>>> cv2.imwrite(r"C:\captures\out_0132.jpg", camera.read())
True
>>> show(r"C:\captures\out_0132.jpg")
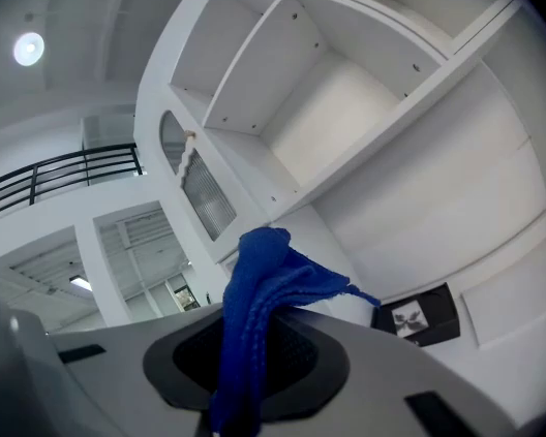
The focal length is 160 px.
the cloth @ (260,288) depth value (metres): 0.088
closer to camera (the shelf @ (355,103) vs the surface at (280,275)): surface at (280,275)
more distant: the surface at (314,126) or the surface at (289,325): surface at (314,126)
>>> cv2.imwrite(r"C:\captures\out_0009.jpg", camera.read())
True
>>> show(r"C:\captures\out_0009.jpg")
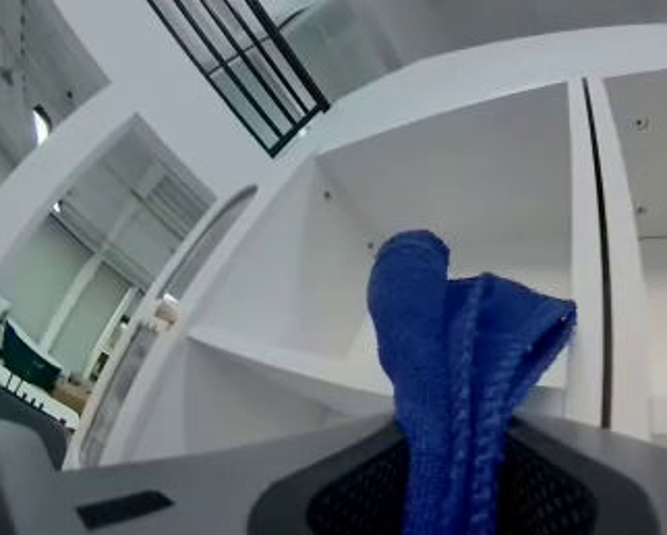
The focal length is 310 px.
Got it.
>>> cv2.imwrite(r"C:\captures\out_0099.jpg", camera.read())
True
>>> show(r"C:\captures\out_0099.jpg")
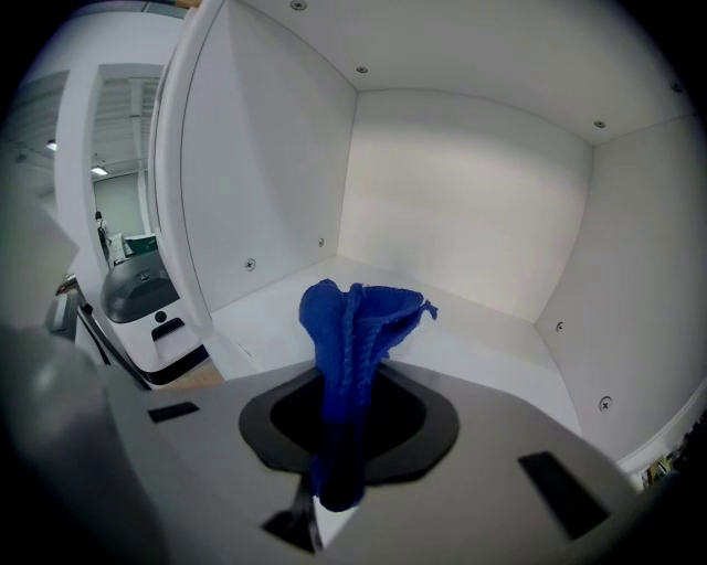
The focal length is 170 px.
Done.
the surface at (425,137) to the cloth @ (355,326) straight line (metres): 0.274
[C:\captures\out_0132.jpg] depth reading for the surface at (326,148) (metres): 0.465
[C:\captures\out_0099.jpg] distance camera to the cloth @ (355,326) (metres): 0.096
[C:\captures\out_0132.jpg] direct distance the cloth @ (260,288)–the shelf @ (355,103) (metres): 0.530
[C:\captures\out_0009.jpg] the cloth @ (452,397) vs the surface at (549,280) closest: cloth @ (452,397)
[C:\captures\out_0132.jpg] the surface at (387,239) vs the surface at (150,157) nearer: surface at (387,239)
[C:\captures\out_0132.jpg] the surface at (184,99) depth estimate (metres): 0.415
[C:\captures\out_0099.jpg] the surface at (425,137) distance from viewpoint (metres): 0.191
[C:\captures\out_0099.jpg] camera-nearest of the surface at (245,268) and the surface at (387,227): surface at (245,268)
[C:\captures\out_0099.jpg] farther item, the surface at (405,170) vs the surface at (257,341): surface at (405,170)
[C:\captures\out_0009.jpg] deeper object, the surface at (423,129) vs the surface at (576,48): surface at (576,48)
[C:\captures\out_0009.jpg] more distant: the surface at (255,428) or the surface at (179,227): surface at (179,227)
